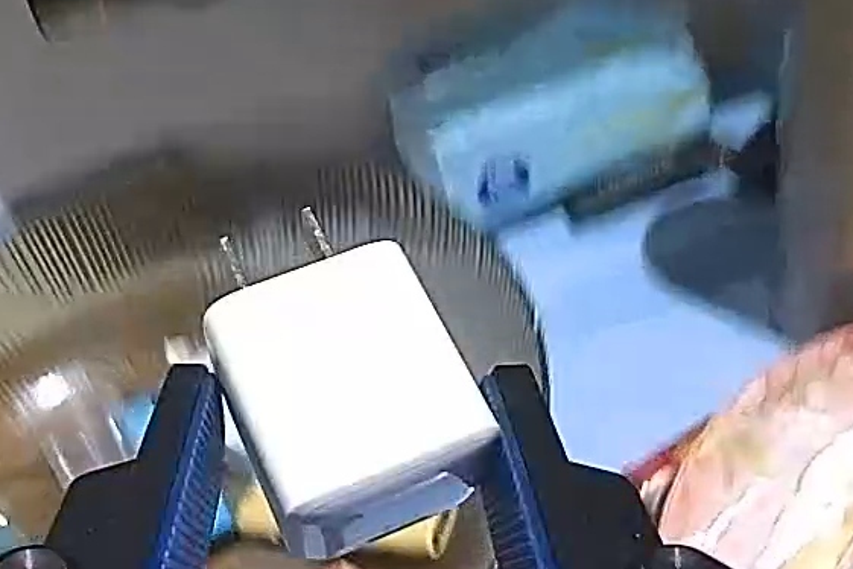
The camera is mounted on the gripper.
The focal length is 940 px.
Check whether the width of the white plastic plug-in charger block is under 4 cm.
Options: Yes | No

Yes

